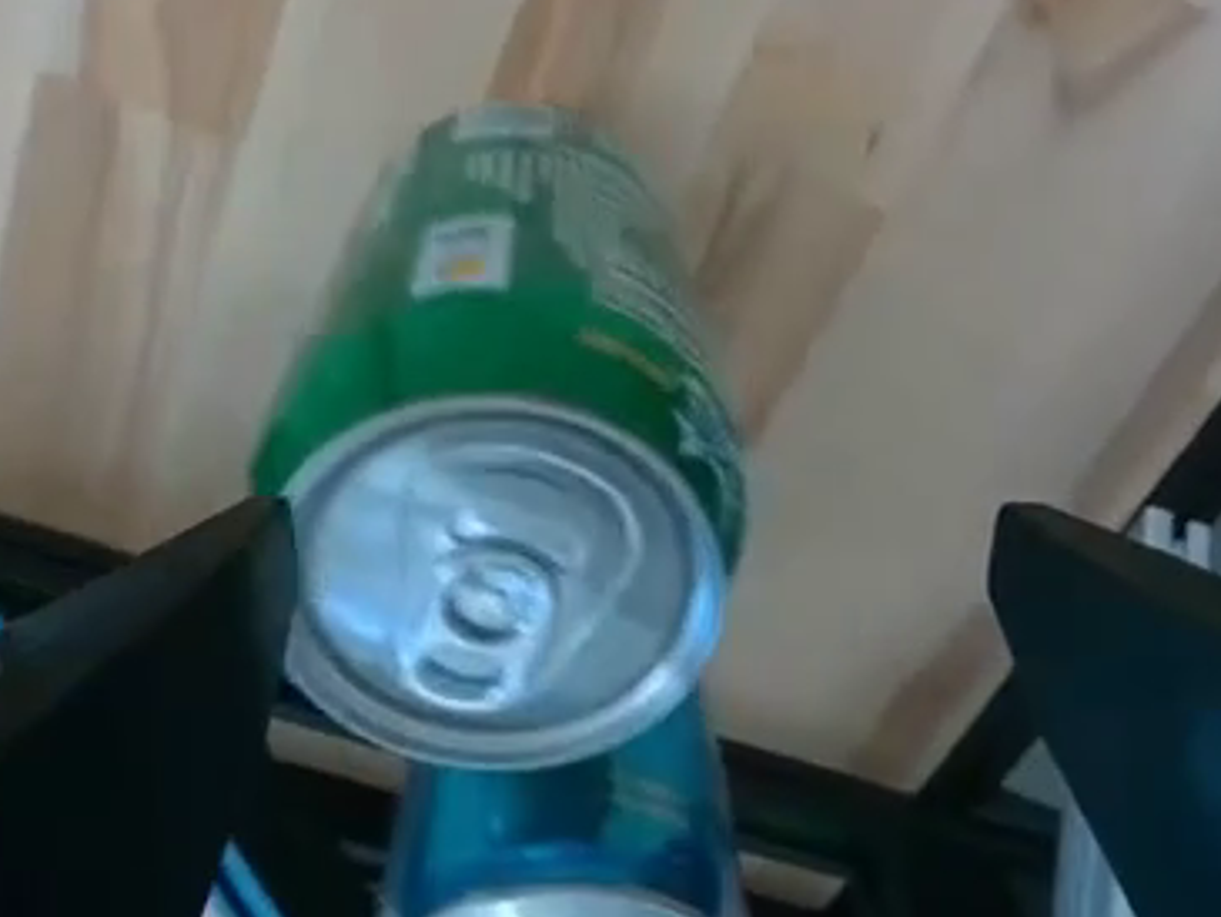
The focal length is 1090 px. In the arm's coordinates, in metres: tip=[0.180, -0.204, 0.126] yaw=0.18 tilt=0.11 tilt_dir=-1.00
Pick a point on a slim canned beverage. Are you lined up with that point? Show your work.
Slim canned beverage: at (496, 453)
Spot straight below the gripper: (638, 497)
Gap right in the image: about -0.015 m
Gap up in the image: about 0.006 m
Image right, in the arm's axes = (cos(yaw), sin(yaw)) = (cos(0.18), sin(0.18)) = (0.984, 0.179)
Image up, in the arm's axes = (-sin(yaw), cos(yaw)) = (-0.179, 0.984)
Move = gap right * image right + gap up * image up = -0.015 * (0.984, 0.179) + 0.006 * (-0.179, 0.984) = (-0.016, 0.003) m
Goal = tip + move = (0.180, -0.204) + (-0.016, 0.003) = (0.164, -0.201) m
Length of the move = sqrt((-0.016)^2 + 0.003^2) = 0.016 m
Lined up (within 0.02 m)? 0.016 < 0.02, so yes
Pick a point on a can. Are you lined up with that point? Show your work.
Can: at (563, 855)
Spot straight below the gripper: (638, 497)
Gap right in the image: about -0.009 m
Gap up in the image: about -0.052 m
Image right, in the arm's axes = (cos(yaw), sin(yaw)) = (cos(0.18), sin(0.18)) = (0.984, 0.179)
Image up, in the arm's axes = (-sin(yaw), cos(yaw)) = (-0.179, 0.984)
Move = gap right * image right + gap up * image up = -0.009 * (0.984, 0.179) + (-0.052) * (-0.179, 0.984) = (0.000, -0.053) m
Goal = tip + move = (0.180, -0.204) + (0.000, -0.053) = (0.180, -0.257) m
Length of the move = sqrt(0.000^2 + (-0.053)^2) = 0.053 m
Lined up (within 0.02 m)? 0.053 >= 0.02, so no
